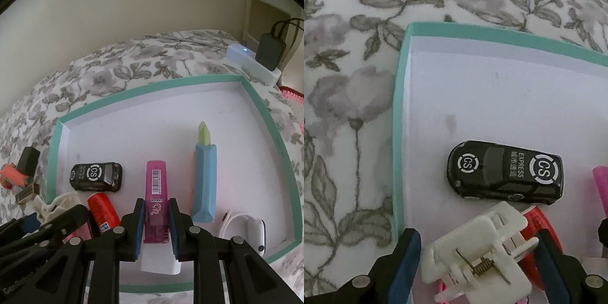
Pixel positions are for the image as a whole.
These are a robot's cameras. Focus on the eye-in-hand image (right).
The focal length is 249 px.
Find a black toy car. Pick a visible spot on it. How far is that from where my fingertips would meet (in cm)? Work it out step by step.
Where the fingertips would meet: at (474, 236), depth ≈ 13.1 cm
Black toy car: at (506, 171), depth ≈ 13.4 cm
Forward = object depth - fingertip depth = 13.4 - 13.1 = 0.3 cm
Right of the fingertips ≈ 1.7 cm
Down from the fingertips ≈ -3.4 cm
Total distance = sqrt(forward^2 + right^2 + down^2) = sqrt(0.3^2 + 1.7^2 + (-3.4)^2) = 3.8 cm
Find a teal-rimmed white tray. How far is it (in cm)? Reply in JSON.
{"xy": [399, 119], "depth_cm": 12.8}
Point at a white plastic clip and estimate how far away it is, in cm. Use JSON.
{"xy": [480, 264], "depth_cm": 10.0}
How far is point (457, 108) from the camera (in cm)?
16.5
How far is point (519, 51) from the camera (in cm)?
17.9
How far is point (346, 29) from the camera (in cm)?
16.0
